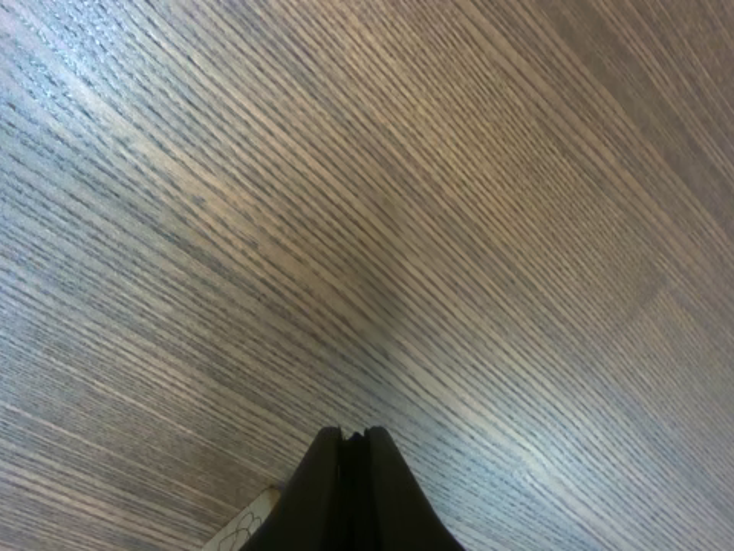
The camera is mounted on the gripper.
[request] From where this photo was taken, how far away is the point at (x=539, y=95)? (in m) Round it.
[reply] ~0.17 m
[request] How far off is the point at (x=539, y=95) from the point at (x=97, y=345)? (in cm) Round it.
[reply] ~16 cm
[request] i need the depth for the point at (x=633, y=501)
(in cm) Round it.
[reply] ~22 cm
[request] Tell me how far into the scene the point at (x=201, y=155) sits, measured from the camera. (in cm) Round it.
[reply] ~13 cm
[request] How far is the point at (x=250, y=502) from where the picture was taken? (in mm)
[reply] ~159 mm
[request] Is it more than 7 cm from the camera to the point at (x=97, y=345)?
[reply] yes
